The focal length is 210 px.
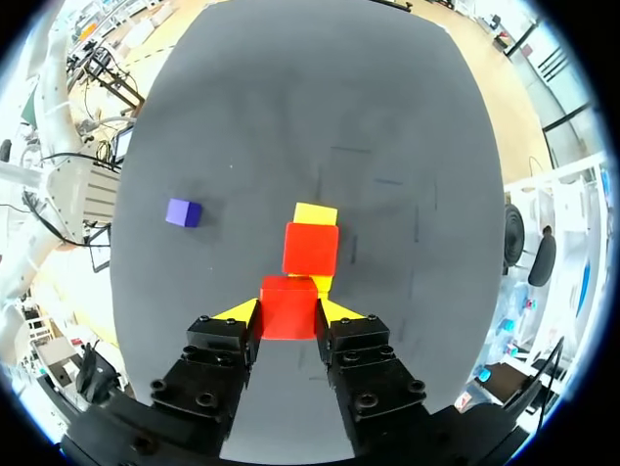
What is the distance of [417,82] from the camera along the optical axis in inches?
9.59

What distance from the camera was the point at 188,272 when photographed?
0.755 ft

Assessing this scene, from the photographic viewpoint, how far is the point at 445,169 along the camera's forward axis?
0.793 feet

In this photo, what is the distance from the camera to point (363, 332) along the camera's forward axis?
0.07 m

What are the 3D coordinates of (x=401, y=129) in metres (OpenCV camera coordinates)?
(0.129, -0.141, 0.241)

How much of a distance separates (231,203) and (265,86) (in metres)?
0.18

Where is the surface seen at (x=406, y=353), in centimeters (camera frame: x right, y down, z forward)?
(14.1, 17.3, 23.7)

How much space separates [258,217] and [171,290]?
0.16m

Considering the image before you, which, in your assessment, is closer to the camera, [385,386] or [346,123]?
[385,386]

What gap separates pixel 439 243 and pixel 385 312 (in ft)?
0.38

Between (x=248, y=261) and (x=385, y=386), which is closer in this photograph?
(x=385, y=386)

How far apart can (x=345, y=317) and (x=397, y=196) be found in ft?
0.65

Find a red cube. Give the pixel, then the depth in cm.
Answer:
(288, 302), 10.0 cm

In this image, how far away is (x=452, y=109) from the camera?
24.4 cm

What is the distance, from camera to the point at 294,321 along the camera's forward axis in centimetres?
10.1

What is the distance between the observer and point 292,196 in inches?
9.28

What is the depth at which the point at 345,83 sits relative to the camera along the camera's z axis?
0.24m
